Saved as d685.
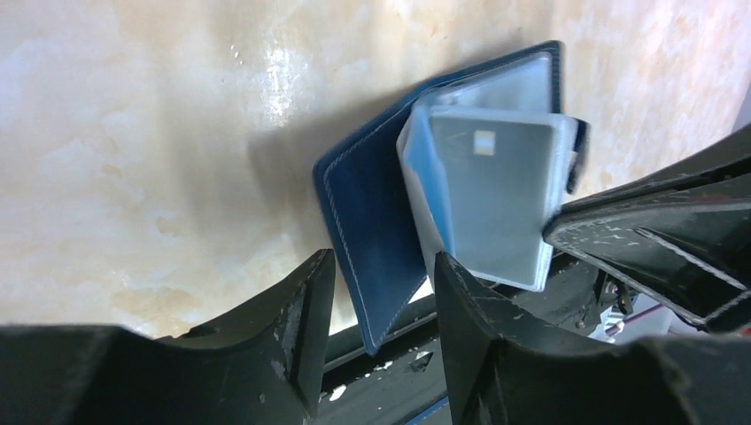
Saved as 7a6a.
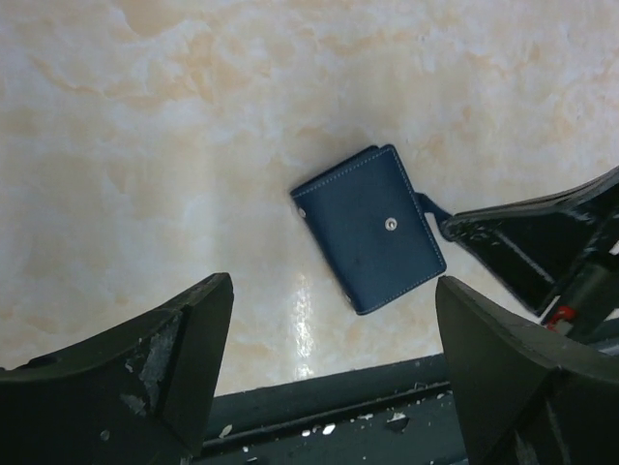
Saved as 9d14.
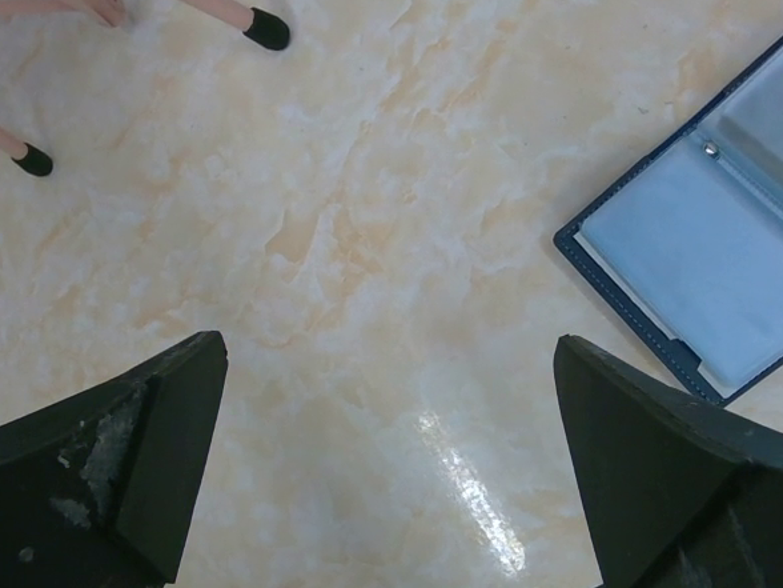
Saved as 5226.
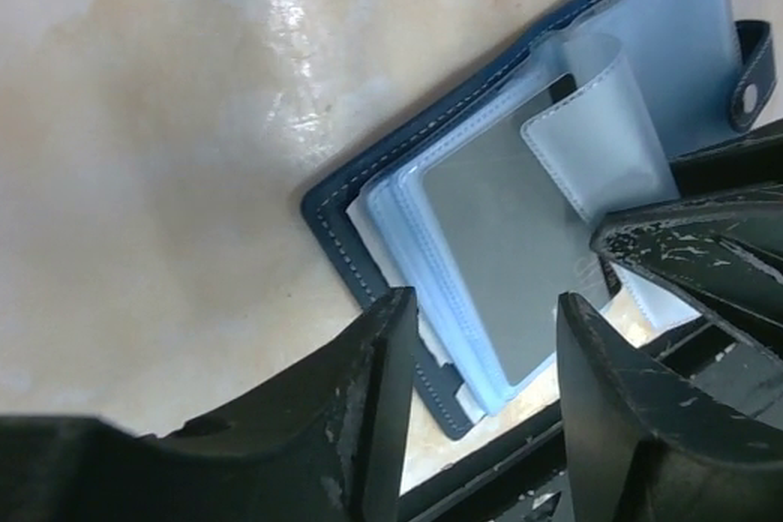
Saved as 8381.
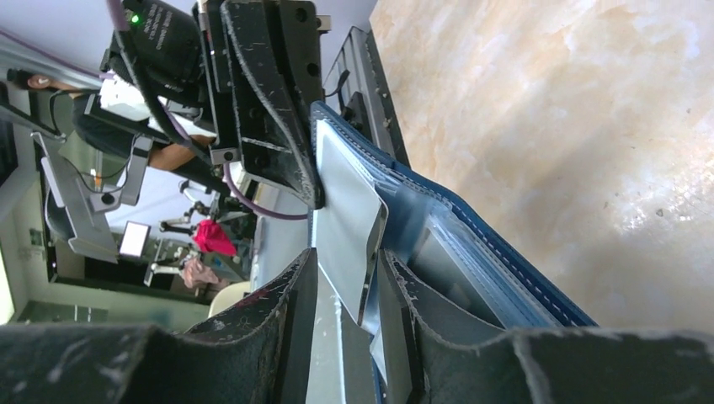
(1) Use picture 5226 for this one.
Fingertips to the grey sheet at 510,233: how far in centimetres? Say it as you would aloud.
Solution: Four centimetres.
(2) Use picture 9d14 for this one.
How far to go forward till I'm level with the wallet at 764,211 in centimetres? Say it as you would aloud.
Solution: Nine centimetres.
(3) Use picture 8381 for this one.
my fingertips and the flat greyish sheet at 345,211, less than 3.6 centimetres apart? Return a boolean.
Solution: True
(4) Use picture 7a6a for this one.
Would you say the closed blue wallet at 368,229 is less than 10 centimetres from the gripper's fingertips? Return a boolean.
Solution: False
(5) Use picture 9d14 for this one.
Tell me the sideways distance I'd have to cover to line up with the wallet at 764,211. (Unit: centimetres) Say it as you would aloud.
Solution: Sixteen centimetres to the right.
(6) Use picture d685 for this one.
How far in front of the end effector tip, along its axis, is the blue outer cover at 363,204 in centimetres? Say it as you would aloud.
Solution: Three centimetres.
